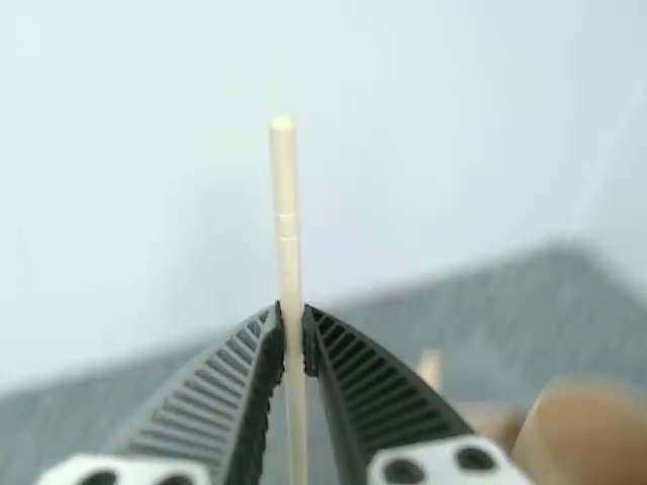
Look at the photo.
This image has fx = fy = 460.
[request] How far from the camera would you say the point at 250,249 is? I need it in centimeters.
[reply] 46.6 cm
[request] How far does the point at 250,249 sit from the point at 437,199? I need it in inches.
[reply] 9.2 in
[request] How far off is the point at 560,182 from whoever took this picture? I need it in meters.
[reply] 0.638 m
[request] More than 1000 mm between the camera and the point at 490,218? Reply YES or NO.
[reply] NO
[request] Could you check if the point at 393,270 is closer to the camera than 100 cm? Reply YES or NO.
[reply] YES
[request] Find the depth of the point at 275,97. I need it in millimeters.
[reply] 385 mm
